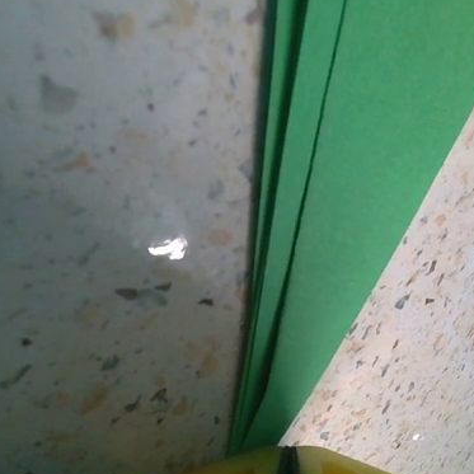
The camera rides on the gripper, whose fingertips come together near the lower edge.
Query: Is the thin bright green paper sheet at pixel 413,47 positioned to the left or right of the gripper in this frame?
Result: It's right for the thin bright green paper sheet at pixel 413,47.
